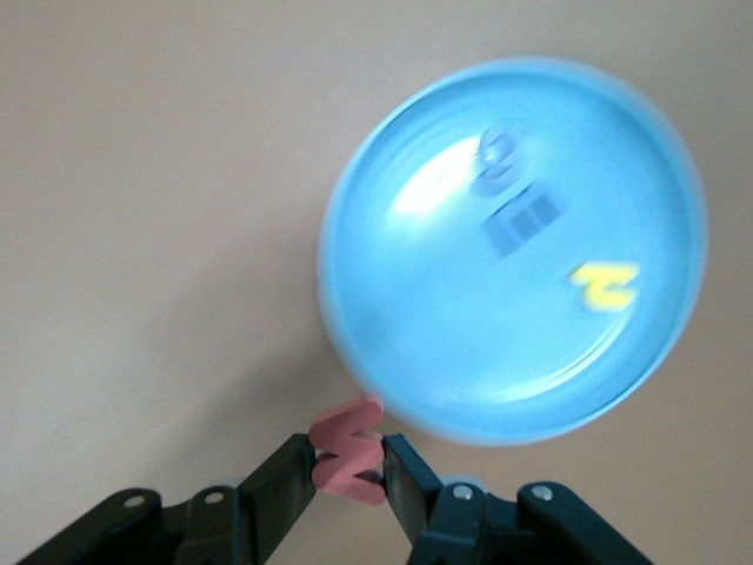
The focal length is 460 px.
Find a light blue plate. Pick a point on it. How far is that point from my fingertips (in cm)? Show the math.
Where the fingertips would meet: at (348, 450), depth ≈ 16.4 cm
Light blue plate: at (513, 250), depth ≈ 24.9 cm
Ahead = object depth - fingertip depth = 24.9 - 16.4 = 8.5 cm
Right of the fingertips ≈ 8.4 cm
Down from the fingertips ≈ -7.8 cm
Total distance = √(ahead² + right² + down²) = √(8.5² + 8.4² + (-7.8)²) = 14.3 cm
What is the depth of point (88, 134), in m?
0.24
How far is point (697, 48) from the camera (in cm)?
23.9
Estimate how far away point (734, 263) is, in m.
0.26
